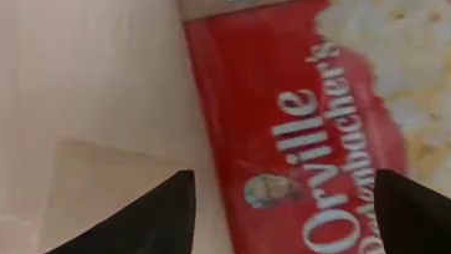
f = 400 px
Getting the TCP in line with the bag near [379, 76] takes 3.0 cm to the right and 2.3 cm up.
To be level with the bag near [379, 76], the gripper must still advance 2.7 cm.
